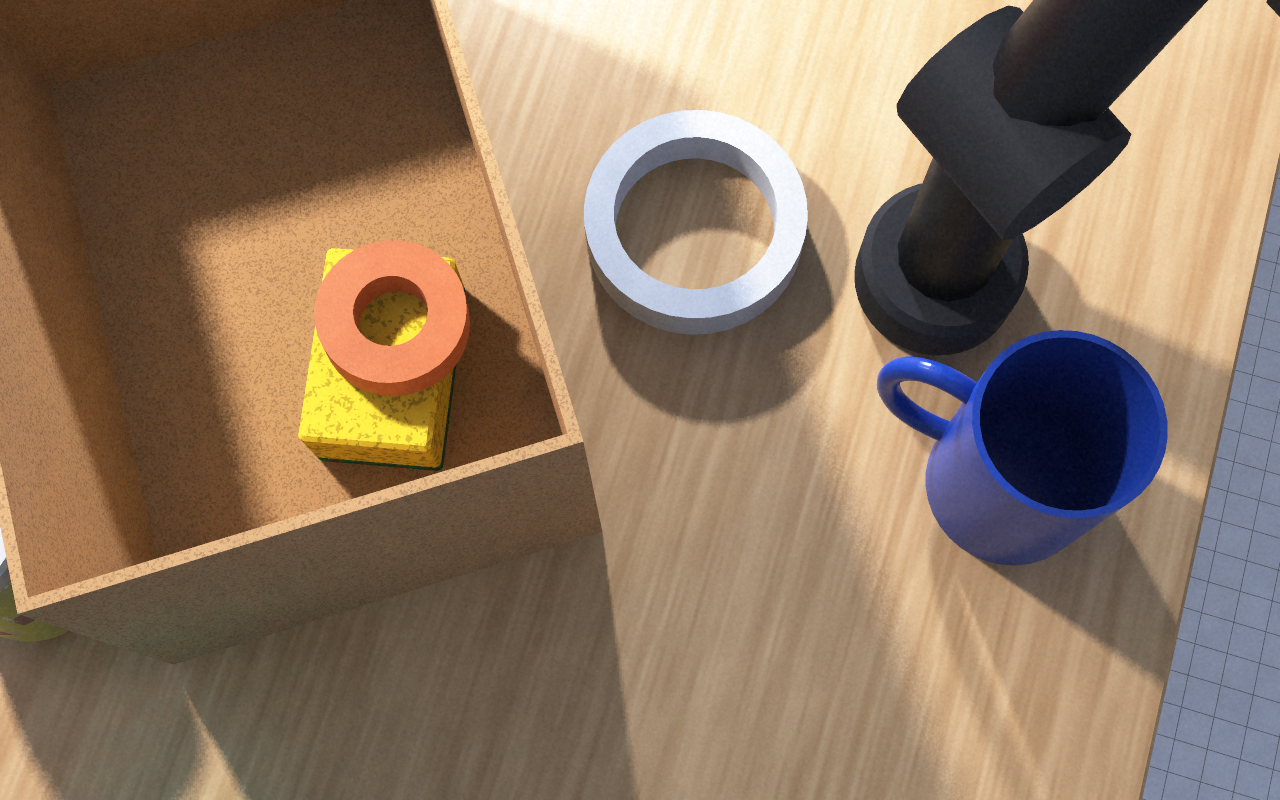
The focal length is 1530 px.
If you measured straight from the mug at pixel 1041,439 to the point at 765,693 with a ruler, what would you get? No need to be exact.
About 17 cm.
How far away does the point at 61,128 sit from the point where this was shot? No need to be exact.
About 75 cm.
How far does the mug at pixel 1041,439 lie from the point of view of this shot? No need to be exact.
About 70 cm.
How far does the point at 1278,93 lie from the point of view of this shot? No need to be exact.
About 75 cm.
